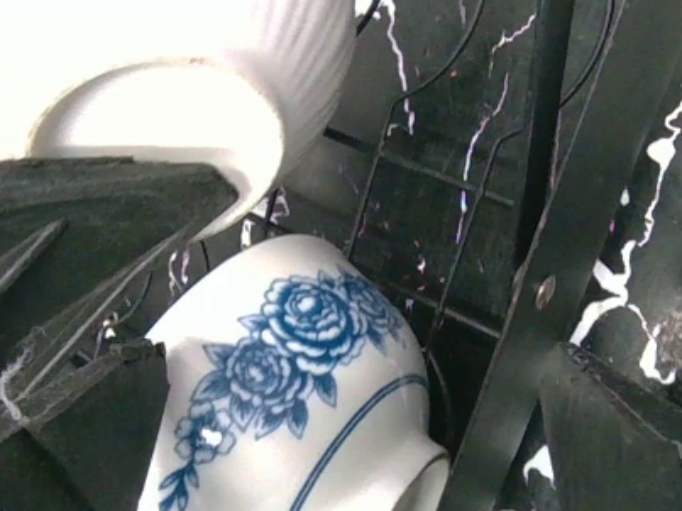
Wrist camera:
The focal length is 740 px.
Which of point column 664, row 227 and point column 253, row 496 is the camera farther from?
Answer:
point column 664, row 227
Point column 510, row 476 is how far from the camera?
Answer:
9.0in
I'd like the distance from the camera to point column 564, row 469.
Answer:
5.0in
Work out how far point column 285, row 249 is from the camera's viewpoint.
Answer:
6.8in
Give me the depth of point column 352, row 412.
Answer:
6.0in
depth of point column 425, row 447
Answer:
6.5in
